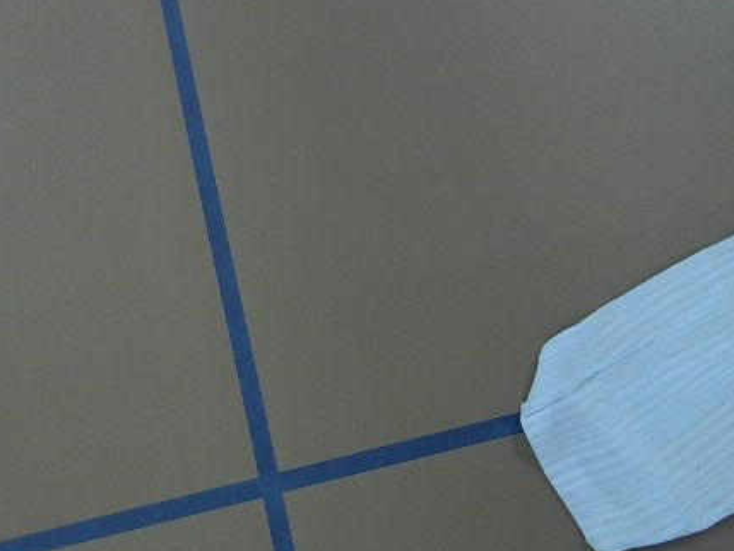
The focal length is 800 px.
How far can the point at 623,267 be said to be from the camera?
1.371 feet

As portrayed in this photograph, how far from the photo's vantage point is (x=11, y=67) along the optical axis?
446 millimetres

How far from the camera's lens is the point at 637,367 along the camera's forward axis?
406 millimetres

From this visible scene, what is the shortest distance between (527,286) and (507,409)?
6.4 cm

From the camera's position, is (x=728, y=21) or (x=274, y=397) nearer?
(x=274, y=397)

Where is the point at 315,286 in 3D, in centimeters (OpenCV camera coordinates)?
(-2.7, 0.6, 41.9)

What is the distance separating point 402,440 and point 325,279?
0.299 ft

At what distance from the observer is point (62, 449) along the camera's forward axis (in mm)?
405

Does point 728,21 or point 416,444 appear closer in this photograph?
point 416,444

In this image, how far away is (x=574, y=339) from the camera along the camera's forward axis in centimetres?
40.7

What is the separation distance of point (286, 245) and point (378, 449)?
11.6 cm

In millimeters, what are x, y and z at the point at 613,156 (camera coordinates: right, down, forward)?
(133, -64, 429)

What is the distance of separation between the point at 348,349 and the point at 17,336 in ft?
0.570

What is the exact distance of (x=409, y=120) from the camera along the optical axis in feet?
1.428

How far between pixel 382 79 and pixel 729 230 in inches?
7.94

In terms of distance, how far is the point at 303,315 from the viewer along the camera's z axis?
41.6 centimetres

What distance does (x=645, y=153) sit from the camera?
0.429m

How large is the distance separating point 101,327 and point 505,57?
26.4 cm

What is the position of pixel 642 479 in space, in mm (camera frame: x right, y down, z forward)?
(134, 100, 394)

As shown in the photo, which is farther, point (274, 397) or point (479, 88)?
point (479, 88)

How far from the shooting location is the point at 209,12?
45.0 cm
